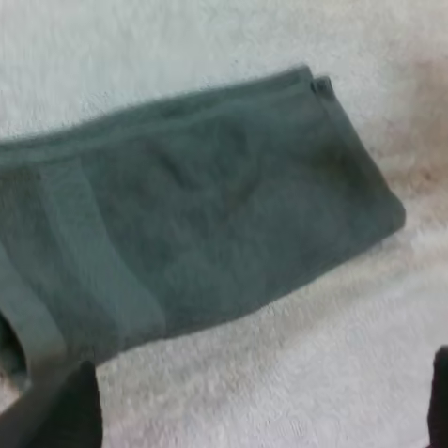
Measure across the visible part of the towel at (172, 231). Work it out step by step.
Actual size ≈ 14.8 cm
Opposite edges: (141, 106), (197, 330)
Size in the image = √((197 - 141)² + (330 - 106)²) = 231 px
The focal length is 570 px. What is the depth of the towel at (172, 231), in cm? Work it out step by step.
Depth = focal length × actual size / size in the image = 570 × 14.8 / 231 = 36.5 cm
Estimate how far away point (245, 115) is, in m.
0.409
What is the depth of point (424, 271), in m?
0.463
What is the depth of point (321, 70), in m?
0.461
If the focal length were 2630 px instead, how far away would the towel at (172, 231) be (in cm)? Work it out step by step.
Depth = focal length × actual size / size in the image = 2630 × 14.8 / 231 = 168.5 cm
